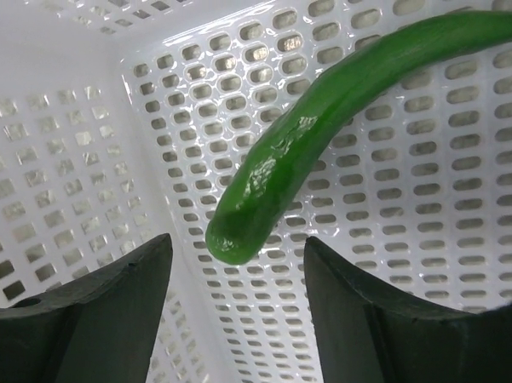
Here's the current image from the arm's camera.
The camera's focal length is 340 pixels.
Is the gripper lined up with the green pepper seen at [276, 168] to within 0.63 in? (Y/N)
N
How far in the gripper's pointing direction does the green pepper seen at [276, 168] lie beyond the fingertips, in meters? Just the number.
0.015
